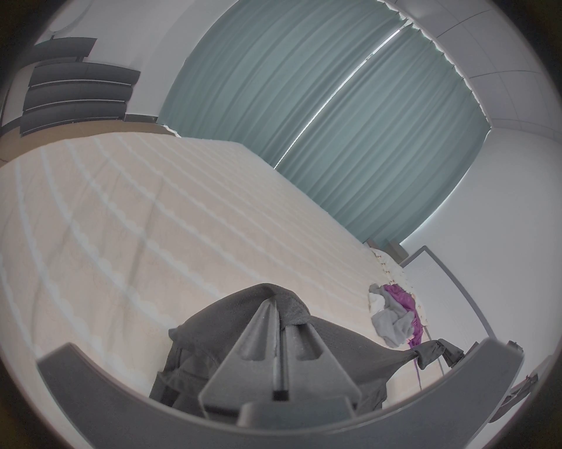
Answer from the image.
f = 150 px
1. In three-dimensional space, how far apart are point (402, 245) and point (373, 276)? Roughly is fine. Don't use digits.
one hundred fifteen centimetres
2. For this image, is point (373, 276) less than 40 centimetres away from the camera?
no
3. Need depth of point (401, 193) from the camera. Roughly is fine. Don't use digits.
one hundred thirty-two centimetres
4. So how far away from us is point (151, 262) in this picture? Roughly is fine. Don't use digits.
seventeen centimetres
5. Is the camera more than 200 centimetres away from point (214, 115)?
no
